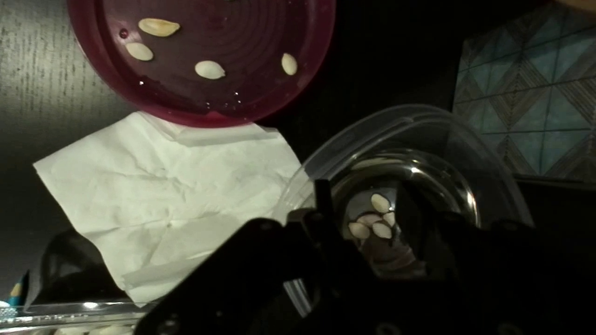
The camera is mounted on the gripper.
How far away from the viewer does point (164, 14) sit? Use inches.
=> 10.1 inches
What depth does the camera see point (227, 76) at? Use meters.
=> 0.266 meters
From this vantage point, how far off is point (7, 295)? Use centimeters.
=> 25.2 centimeters
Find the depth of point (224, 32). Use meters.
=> 0.264 meters
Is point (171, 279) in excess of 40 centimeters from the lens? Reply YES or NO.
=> NO
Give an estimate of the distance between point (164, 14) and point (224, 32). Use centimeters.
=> 4.5 centimeters
